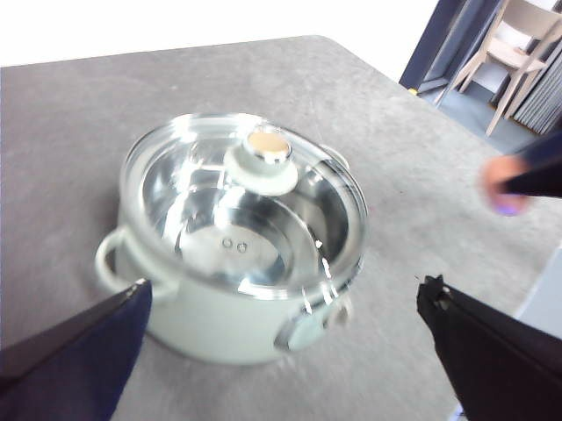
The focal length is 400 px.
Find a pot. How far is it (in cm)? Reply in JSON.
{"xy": [242, 215], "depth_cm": 50.1}
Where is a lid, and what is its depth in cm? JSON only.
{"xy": [277, 219], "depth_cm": 51.0}
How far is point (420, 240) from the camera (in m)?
0.618
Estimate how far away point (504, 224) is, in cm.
71.1
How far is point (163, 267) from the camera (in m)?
0.316
